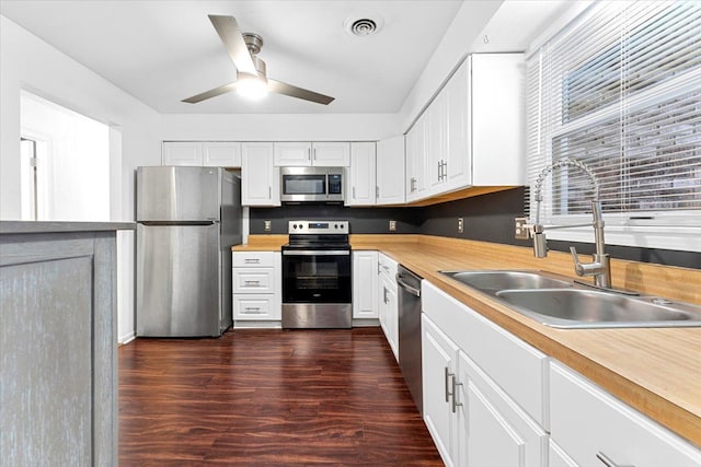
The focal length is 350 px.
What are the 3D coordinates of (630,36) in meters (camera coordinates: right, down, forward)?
(1.02, -0.72, 1.26)

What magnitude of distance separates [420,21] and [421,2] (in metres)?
0.19

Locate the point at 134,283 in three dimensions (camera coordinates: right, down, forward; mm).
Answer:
(-2123, 494, 3393)

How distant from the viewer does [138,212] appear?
3348mm

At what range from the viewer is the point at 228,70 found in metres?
2.87

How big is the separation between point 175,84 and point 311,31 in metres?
1.59

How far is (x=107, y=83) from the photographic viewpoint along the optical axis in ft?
10.0

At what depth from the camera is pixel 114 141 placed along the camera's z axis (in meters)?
3.22

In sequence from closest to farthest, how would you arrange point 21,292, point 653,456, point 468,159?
point 653,456 < point 21,292 < point 468,159

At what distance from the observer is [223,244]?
3.50 metres

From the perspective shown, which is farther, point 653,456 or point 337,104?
point 337,104

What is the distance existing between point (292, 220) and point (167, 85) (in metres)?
1.83

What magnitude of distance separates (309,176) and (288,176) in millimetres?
232

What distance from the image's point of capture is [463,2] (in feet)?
6.42

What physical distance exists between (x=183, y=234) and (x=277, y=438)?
2256 mm

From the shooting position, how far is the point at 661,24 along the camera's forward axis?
113cm

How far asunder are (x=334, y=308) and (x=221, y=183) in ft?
5.61

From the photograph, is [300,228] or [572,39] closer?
[572,39]

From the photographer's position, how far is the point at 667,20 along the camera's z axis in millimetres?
1107

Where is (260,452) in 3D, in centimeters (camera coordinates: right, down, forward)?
(-44, 106, 168)

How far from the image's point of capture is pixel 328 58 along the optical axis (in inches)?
103

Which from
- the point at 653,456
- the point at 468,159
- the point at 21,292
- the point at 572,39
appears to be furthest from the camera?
the point at 468,159
